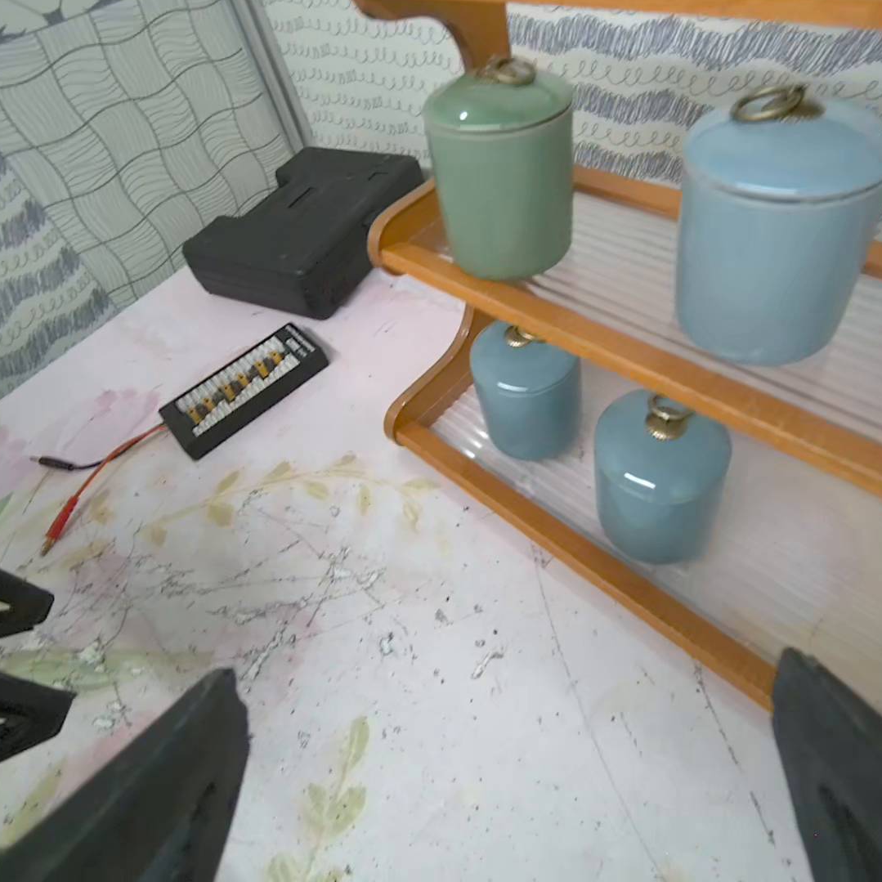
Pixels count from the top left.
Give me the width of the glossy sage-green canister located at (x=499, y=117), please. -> My estimate is 2.9 in.
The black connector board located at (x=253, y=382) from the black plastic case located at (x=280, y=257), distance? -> Roughly 5.0 in.
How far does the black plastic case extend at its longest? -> Somewhere around 9.9 in.
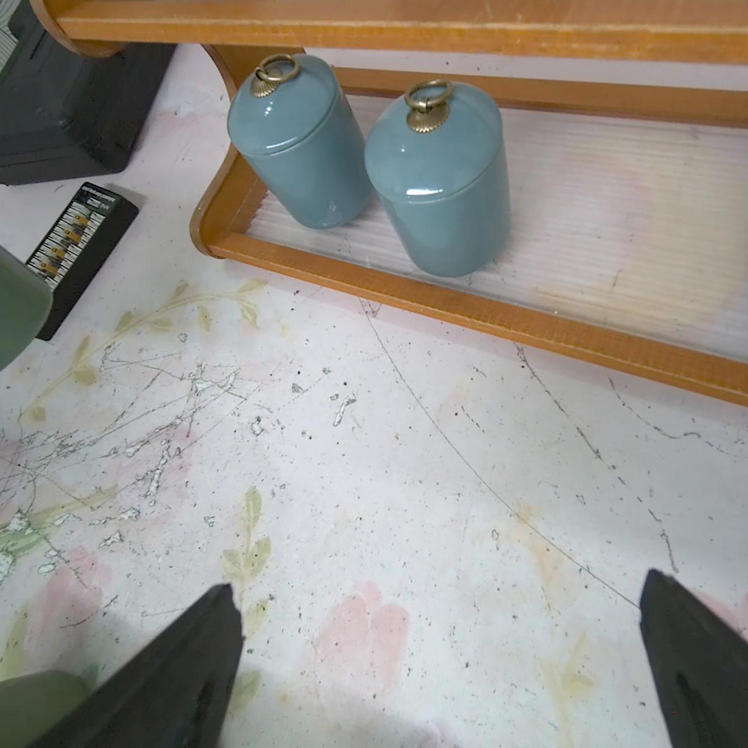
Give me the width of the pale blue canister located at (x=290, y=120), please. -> My estimate is 2.8 in.
